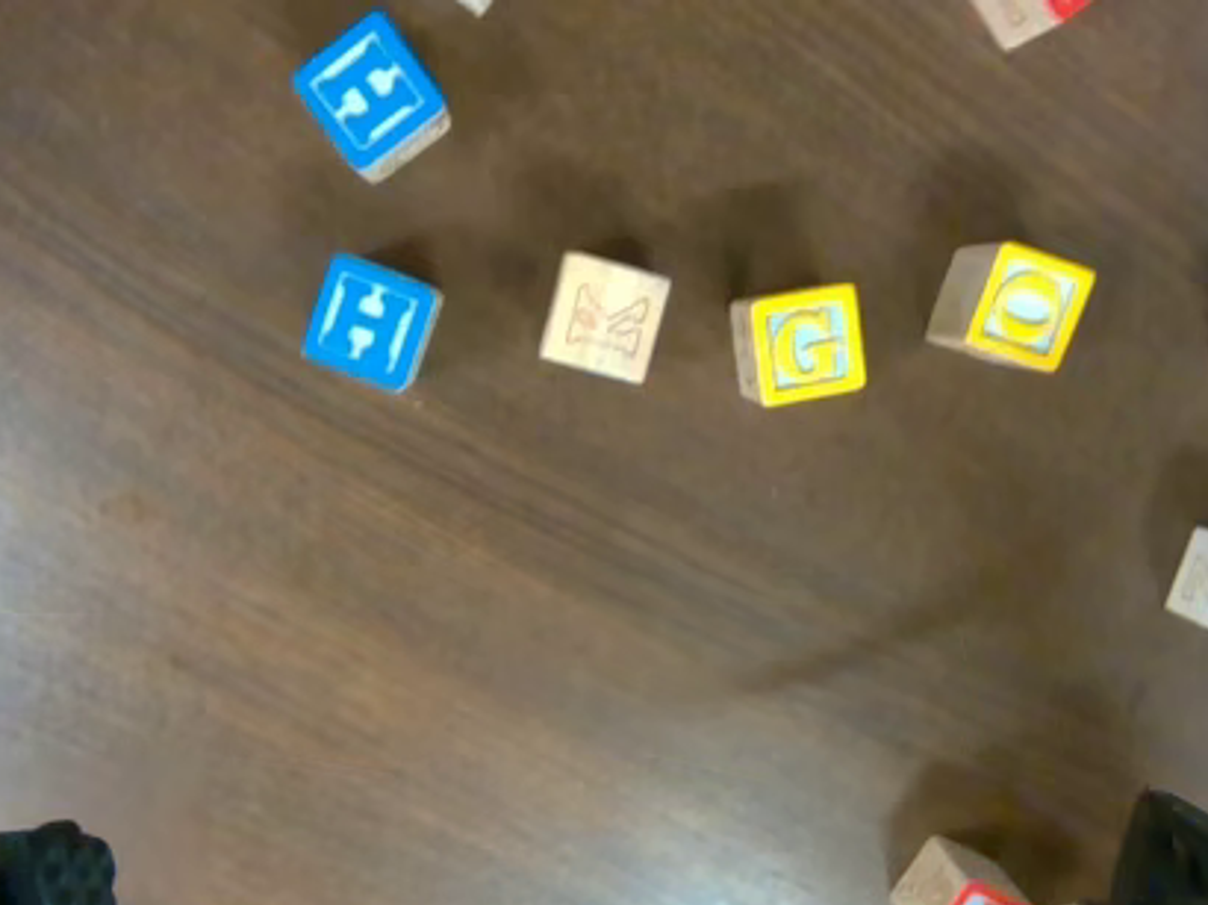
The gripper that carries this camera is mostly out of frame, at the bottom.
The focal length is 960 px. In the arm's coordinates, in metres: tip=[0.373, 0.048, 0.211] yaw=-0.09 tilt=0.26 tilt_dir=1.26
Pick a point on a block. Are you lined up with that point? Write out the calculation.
Block: pixel (363, 86)
Where the gripper would land: (545, 497)
Offset right in the image: about -0.049 m
Offset up in the image: about 0.116 m
Image right, in the arm's axes = (cos(yaw), sin(yaw)) = (cos(-0.09), sin(-0.09)) = (0.996, -0.090)
Image up, in the arm's axes = (-sin(yaw), cos(yaw)) = (0.090, 0.996)
Move = offset right * image right + offset up * image up = -0.049 * (0.996, -0.090) + 0.116 * (0.090, 0.996) = (-0.038, 0.120) m
Goal = tip + move = (0.373, 0.048) + (-0.038, 0.120) = (0.335, 0.168) m
Distance to move = sqrt((-0.038)^2 + 0.120^2) = 0.126 m
Lined up (within 0.02 m)? 0.126 >= 0.02, so no
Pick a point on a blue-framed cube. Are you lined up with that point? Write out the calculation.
Blue-framed cube: pixel (378, 308)
Where the gripper would land: (545, 497)
Offset right in the image: about -0.047 m
Offset up in the image: about 0.059 m
Image right, in the arm's axes = (cos(yaw), sin(yaw)) = (cos(-0.09), sin(-0.09)) = (0.996, -0.090)
Image up, in the arm's axes = (-sin(yaw), cos(yaw)) = (0.090, 0.996)
Move = offset right * image right + offset up * image up = -0.047 * (0.996, -0.090) + 0.059 * (0.090, 0.996) = (-0.042, 0.063) m
Goal = tip + move = (0.373, 0.048) + (-0.042, 0.063) = (0.331, 0.111) m
Distance to move = sqrt((-0.042)^2 + 0.063^2) = 0.076 m
Lined up (within 0.02 m)? 0.076 >= 0.02, so no
